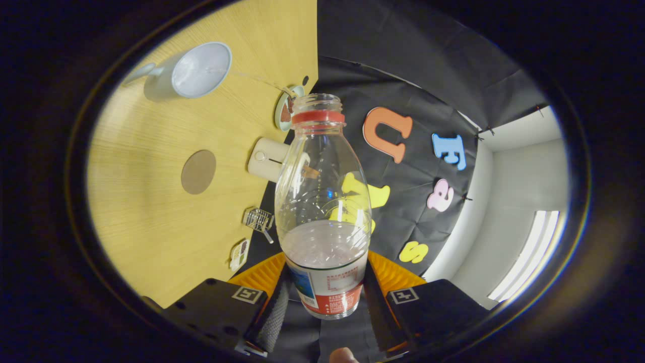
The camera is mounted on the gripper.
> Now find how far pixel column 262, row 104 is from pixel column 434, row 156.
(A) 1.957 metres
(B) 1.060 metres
B
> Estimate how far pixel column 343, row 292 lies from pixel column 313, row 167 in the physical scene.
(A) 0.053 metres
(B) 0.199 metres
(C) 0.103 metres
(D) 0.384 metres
C
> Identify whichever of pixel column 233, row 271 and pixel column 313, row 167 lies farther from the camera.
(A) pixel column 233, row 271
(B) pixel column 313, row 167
A
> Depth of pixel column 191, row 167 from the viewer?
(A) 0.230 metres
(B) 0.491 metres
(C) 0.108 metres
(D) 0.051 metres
A
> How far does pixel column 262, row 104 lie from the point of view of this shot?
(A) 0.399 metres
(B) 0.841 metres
A
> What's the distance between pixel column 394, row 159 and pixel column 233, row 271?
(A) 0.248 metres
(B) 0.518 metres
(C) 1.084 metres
C
